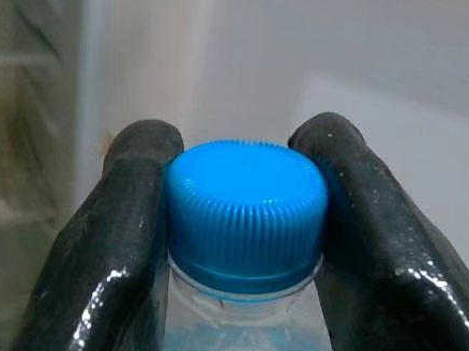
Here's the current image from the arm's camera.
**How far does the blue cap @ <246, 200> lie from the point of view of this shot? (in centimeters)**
About 6.6 cm from the camera.

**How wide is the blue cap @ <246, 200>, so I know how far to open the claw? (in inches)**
That'd be about 1.0 in.

